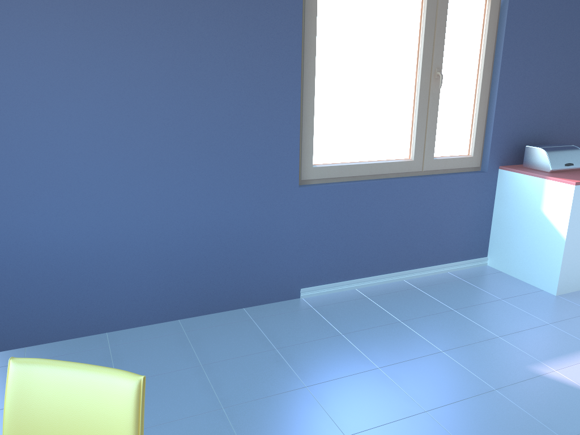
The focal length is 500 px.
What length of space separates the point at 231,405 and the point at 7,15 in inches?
75.9

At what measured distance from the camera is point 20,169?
7.66ft

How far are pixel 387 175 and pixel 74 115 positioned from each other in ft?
6.24

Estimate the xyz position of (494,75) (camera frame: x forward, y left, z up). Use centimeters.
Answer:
(341, -139, 97)

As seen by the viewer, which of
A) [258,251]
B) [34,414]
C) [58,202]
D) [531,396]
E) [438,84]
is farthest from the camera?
[438,84]

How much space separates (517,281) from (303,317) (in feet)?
5.29

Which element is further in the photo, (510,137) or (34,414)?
(510,137)

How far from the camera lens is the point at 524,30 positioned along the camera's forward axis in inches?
132

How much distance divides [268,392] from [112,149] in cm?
138

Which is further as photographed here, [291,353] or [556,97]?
[556,97]

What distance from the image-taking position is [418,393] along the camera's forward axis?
2233mm

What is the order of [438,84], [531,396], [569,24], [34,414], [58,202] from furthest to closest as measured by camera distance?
[569,24], [438,84], [58,202], [531,396], [34,414]

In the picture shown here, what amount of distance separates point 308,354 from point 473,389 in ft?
2.58

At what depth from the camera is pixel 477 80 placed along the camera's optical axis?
3.41 m

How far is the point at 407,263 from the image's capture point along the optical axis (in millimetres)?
3459

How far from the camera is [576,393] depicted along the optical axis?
88.6 inches

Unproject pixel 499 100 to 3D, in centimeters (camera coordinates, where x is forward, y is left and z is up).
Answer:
(343, -143, 80)

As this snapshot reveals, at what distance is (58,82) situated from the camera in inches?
90.9

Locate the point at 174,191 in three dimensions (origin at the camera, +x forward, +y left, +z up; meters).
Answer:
(2.66, 0.61, 0.14)

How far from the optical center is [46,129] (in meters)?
2.34

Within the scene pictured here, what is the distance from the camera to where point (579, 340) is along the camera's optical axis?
271cm

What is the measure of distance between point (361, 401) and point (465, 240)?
1.86 m
